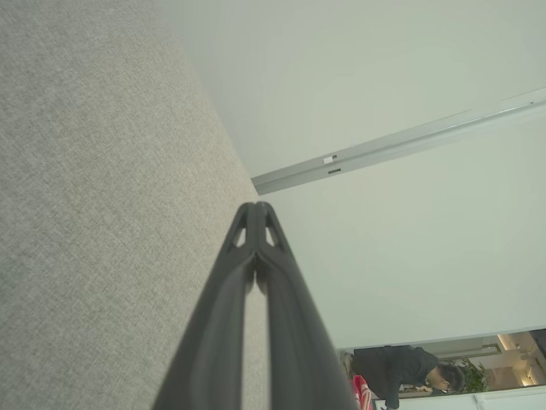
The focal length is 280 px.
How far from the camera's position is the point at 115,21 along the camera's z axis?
227mm

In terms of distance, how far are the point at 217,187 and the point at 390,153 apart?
575mm

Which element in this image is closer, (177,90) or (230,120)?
(177,90)

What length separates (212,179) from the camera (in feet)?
1.054

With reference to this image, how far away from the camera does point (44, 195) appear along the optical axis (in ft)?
0.451

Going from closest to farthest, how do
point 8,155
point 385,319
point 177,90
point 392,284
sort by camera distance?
point 8,155 < point 177,90 < point 392,284 < point 385,319

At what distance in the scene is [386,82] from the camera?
0.645m

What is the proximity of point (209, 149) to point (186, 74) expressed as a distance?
0.334ft

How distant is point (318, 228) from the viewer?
36.49 inches

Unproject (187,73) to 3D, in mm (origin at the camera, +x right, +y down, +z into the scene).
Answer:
(-109, -171, 344)

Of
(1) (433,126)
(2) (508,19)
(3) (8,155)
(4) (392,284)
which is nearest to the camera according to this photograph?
(3) (8,155)

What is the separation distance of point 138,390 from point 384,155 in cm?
74.0

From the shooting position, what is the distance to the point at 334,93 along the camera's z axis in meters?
0.667

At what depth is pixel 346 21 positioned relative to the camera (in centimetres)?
57.6

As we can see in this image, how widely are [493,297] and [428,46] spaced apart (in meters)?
0.906

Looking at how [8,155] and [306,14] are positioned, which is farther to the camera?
[306,14]

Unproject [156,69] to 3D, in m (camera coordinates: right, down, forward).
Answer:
(-0.118, -0.139, 0.268)

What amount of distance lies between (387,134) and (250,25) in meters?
0.422

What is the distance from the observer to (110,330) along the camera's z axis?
0.158 meters

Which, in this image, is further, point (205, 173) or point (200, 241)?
point (205, 173)

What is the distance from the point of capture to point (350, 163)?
779mm

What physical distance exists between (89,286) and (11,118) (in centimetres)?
10.0

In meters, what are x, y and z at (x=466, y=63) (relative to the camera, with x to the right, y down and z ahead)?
(0.414, -0.304, 0.608)
